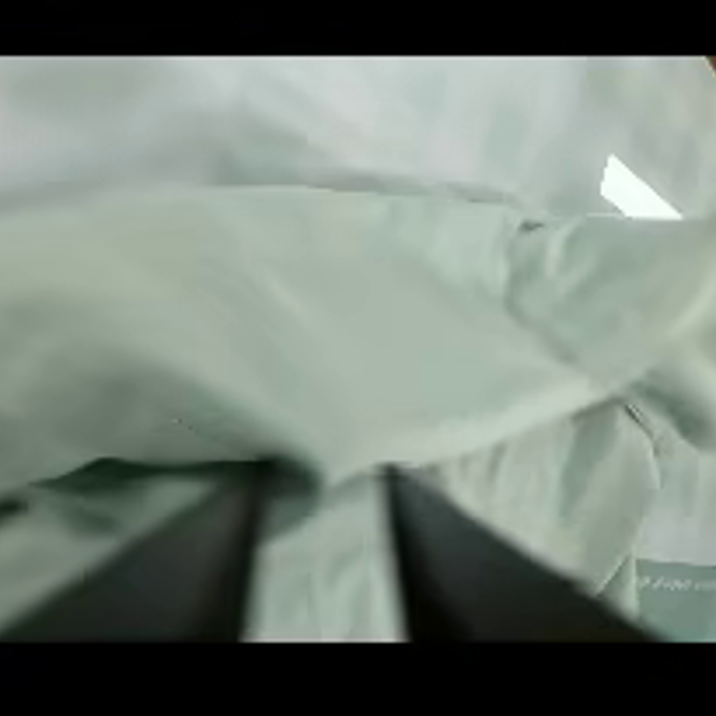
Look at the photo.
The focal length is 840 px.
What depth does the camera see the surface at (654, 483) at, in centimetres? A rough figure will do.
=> 65 centimetres
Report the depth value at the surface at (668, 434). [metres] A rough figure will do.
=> 0.65 metres
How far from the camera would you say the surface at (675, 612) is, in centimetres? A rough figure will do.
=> 72 centimetres
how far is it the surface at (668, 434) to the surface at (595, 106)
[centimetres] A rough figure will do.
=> 28 centimetres
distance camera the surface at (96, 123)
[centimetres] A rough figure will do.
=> 27 centimetres
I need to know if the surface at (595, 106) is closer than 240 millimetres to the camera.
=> no
